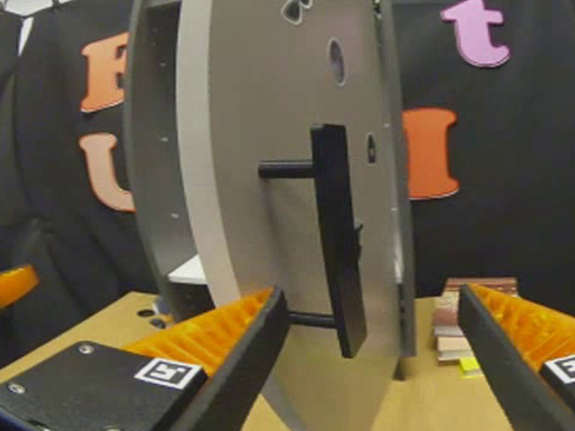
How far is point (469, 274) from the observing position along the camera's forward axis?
0.83 metres

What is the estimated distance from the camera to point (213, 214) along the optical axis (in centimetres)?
13.5

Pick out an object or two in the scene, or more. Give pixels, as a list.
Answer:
- white sticker-covered cabinet door (292,187)

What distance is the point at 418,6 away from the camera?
0.72 meters

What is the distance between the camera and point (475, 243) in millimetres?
810

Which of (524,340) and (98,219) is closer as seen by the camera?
(524,340)

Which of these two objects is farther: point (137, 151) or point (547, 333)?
point (137, 151)

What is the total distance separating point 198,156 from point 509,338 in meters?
0.12

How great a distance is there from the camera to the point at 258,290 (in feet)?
0.51

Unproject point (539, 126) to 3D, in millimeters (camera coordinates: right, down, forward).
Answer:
(596, -223, 723)

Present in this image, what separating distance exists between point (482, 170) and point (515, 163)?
0.09 metres

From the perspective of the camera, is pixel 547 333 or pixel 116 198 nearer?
pixel 547 333

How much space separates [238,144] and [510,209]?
0.83 metres

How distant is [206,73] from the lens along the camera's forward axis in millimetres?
123

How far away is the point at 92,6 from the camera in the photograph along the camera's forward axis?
826 mm

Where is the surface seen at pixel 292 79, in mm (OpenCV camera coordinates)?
(1, -78, 181)

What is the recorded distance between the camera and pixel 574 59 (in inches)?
26.41

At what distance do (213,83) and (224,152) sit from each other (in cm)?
2.9
